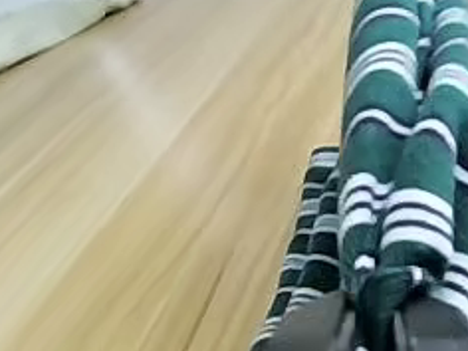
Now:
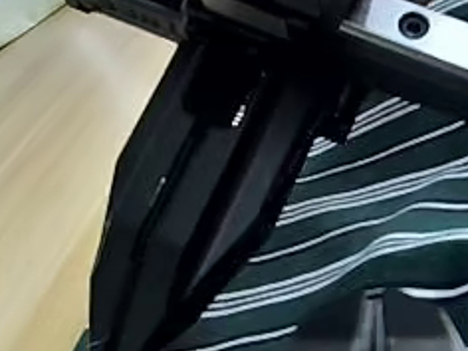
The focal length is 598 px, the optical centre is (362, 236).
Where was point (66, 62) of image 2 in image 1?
[93, 77]
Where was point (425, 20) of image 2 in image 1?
moved
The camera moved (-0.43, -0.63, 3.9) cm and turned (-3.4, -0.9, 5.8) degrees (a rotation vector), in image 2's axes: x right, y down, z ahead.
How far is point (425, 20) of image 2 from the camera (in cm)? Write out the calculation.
Same point in image 1: it moved, so can't triangulate
Estimated depth ≈ 12.6 cm
